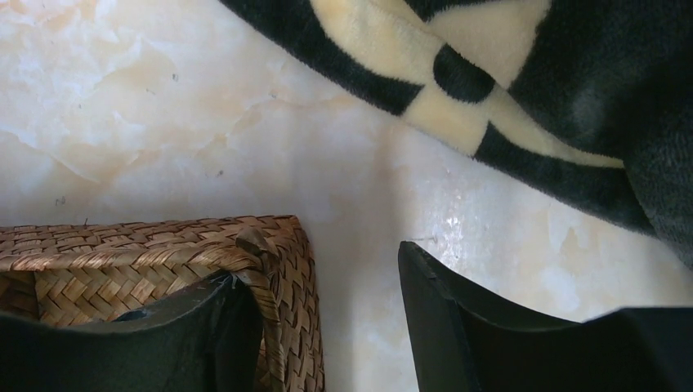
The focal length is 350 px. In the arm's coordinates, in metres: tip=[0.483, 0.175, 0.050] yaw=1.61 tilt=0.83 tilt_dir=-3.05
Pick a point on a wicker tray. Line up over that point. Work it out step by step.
Wicker tray: pixel (78, 256)
Going straight down, the gripper lands at: (341, 237)
Gap right in the image ≈ -0.085 m
Gap up in the image ≈ 0.001 m
Image right, in the arm's axes = (cos(yaw), sin(yaw)) = (cos(1.61), sin(1.61)) = (-0.039, 0.999)
Image up, in the arm's axes = (-sin(yaw), cos(yaw)) = (-0.999, -0.039)
Move = gap right × image right + gap up × image up = -0.085 × (-0.039, 0.999) + 0.001 × (-0.999, -0.039) = (0.002, -0.085) m
Target = tip + move = (0.483, 0.175) + (0.002, -0.085) = (0.485, 0.090) m
Distance to move = √(0.002² + (-0.085)²) = 0.085 m
Lined up before the move (within 0.02 m)? 0.085 ≥ 0.02, so no
